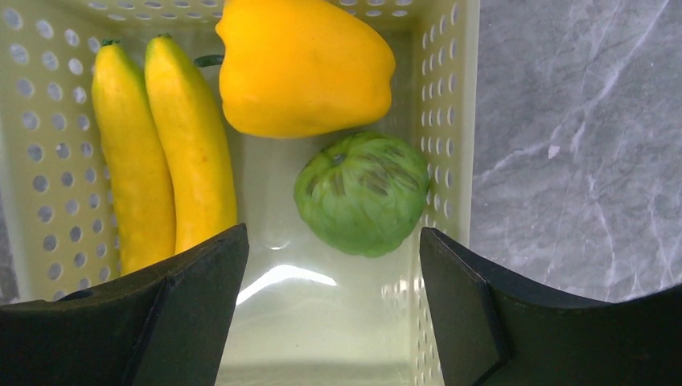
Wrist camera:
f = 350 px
Depth to the basket at (446, 121), please. [inches]

Looks like 6.6 in.

am i right that the spot at pixel (630, 287) is further from camera than the spot at pixel (475, 326)
(yes/no)

Yes.

Work out whether the spot at pixel (451, 189) or the spot at pixel (280, 252) is the more distant one.

The more distant is the spot at pixel (280, 252).

I'd like the distance from the camera to the spot at pixel (503, 153). [inches]

Roughly 9.3 in.

distance from the spot at pixel (475, 326) to the basket at (446, 121)? [inches]

It comes to 4.3 in.

